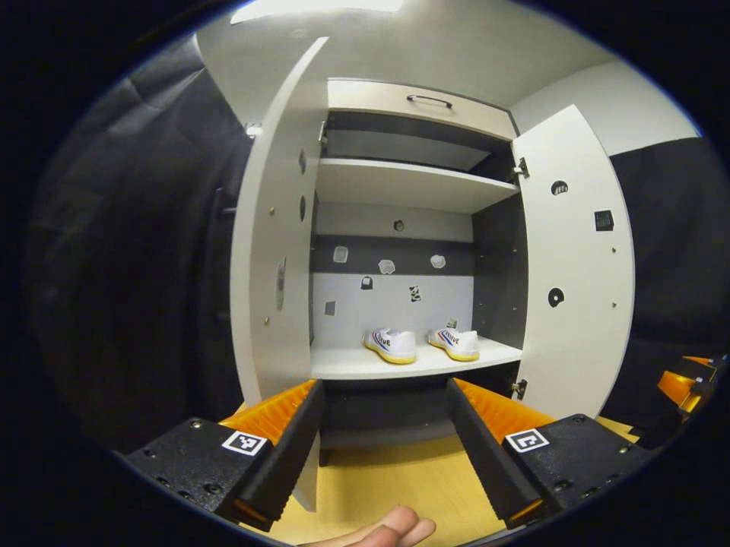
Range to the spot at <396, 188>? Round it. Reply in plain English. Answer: Depth: 0.57 metres.
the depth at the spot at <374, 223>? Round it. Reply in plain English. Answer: Roughly 0.71 metres from the viewpoint.
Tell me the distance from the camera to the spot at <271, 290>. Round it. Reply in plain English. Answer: That's 0.19 metres.
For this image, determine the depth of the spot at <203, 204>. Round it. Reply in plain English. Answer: It's 0.67 metres away.
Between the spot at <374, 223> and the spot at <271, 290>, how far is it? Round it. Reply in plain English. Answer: Best guess: 0.56 metres.
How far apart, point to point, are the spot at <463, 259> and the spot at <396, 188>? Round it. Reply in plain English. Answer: About 0.35 metres.
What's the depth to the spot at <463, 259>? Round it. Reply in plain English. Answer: Somewhere near 0.73 metres.
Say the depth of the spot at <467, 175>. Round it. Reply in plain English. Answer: 0.47 metres or so.
